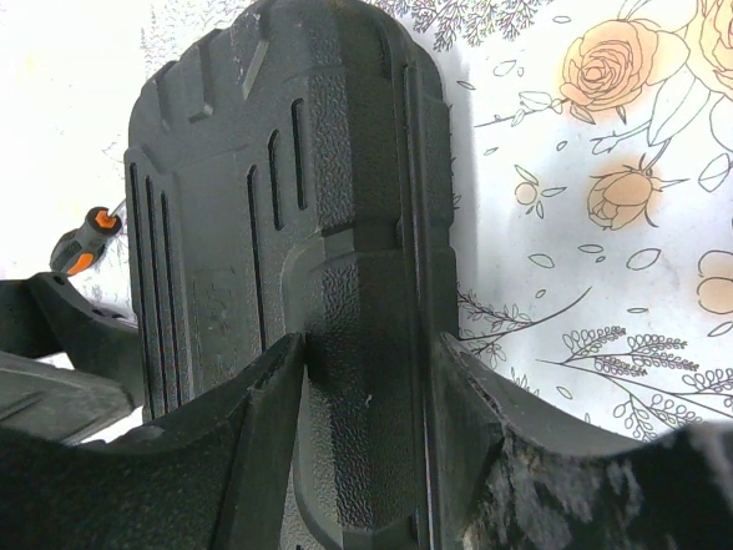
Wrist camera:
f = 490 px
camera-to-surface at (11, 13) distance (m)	0.525
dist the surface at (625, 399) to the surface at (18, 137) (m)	0.643
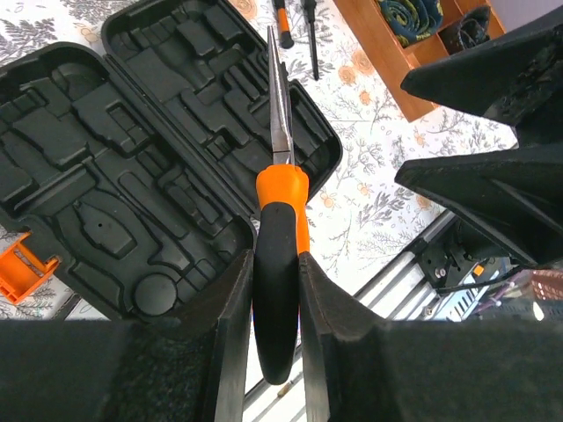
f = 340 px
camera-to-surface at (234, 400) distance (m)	0.089
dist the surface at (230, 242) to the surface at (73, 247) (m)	0.138
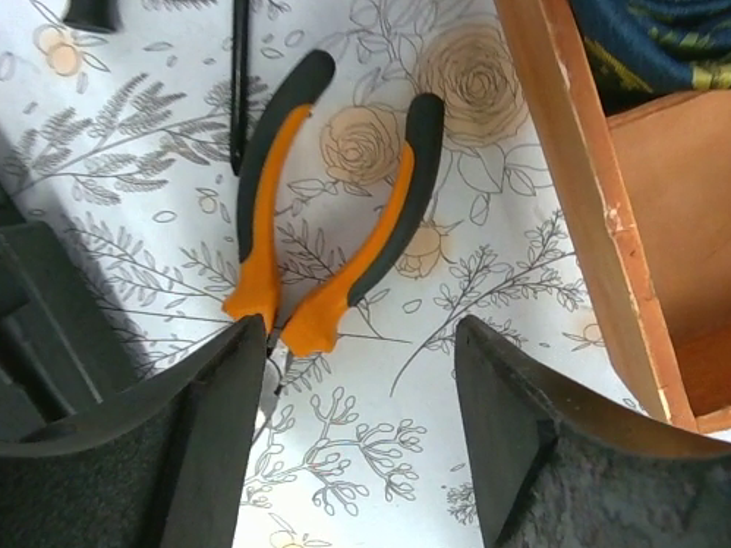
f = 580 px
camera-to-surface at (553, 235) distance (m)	0.192
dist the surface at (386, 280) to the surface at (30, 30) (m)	0.146
